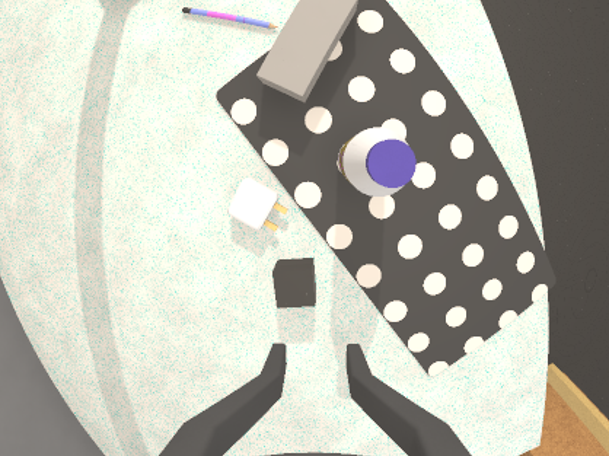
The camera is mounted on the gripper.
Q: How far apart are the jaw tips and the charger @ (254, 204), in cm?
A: Something like 23.5cm.
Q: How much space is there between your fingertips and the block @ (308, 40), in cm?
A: 29.0cm in a straight line.
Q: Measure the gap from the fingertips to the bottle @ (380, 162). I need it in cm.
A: The gap is 11.8cm.
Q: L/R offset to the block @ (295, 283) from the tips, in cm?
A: 2.3cm to the left, roughly.
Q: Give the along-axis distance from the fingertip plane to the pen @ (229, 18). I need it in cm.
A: Close to 23.1cm.
